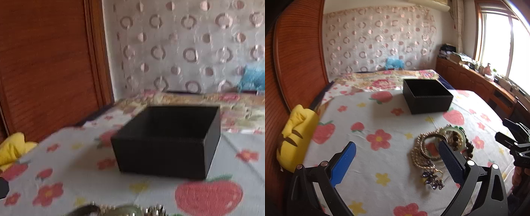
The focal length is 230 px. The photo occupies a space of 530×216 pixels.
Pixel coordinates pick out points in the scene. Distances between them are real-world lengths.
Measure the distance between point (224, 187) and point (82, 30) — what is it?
1.356 m

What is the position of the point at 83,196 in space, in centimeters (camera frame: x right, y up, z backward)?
(-7.2, -11.4, -29.6)

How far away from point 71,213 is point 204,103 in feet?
4.098

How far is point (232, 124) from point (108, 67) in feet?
5.747

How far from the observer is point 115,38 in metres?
2.444

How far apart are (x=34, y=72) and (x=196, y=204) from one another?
3.514 ft

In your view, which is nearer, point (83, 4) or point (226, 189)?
point (226, 189)

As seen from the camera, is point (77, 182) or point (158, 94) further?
point (158, 94)

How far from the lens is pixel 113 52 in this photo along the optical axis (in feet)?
8.220

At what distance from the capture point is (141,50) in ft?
7.755

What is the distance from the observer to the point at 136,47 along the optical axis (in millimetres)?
2381

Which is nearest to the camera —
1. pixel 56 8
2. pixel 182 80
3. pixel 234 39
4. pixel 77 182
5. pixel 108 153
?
pixel 77 182

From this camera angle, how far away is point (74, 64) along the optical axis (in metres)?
1.348

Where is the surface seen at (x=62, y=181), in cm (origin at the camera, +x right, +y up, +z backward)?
(-11.6, -10.8, -34.5)

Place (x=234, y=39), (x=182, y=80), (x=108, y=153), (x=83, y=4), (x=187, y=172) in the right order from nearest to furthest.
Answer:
1. (x=187, y=172)
2. (x=108, y=153)
3. (x=83, y=4)
4. (x=234, y=39)
5. (x=182, y=80)

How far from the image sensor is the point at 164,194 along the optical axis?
26.2 cm

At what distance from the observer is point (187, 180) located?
27.9cm

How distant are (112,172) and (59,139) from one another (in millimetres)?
239

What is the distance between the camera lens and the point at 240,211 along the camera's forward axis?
0.673 feet

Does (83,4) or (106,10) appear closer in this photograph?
(83,4)

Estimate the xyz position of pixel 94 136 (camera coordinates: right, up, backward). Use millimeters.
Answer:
(-80, -57, -485)

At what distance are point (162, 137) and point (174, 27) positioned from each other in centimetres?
194.5

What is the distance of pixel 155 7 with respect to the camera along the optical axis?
2154mm
